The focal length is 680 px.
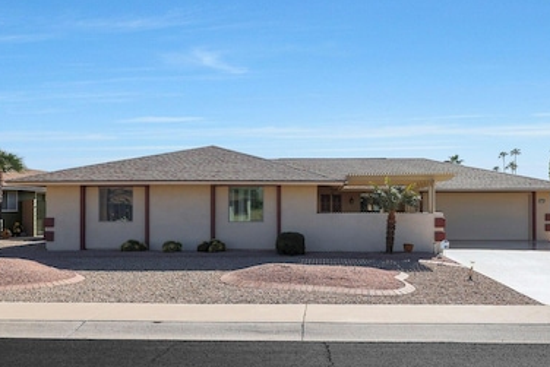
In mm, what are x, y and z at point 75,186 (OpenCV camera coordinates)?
(-7715, 133, 26700)

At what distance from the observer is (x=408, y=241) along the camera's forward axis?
2558 centimetres

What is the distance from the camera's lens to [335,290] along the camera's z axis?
15776 mm

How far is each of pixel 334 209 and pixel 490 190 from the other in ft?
28.2

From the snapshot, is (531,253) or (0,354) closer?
(0,354)

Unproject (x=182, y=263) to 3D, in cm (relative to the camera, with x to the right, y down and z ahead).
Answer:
(-296, 258, 2176)

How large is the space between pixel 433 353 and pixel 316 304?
4530mm

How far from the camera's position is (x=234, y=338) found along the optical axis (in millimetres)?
11057

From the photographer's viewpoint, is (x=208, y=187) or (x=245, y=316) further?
(x=208, y=187)

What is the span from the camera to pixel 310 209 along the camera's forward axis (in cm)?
2579

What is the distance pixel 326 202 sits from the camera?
121ft

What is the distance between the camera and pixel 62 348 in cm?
1031

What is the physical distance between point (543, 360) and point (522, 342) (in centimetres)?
129

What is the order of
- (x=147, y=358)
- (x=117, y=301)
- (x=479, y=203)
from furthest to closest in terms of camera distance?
1. (x=479, y=203)
2. (x=117, y=301)
3. (x=147, y=358)

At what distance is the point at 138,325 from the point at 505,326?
21.4 ft

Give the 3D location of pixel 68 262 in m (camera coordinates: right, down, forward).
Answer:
(-6.71, 2.58, 22.29)

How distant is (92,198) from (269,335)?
56.1 feet

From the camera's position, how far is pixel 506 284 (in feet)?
56.6

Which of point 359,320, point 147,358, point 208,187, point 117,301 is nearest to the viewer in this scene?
point 147,358

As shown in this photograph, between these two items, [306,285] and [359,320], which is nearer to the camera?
[359,320]

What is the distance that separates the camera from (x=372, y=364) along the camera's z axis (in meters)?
9.05

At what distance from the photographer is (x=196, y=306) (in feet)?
45.8

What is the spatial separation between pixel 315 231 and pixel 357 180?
6801 mm
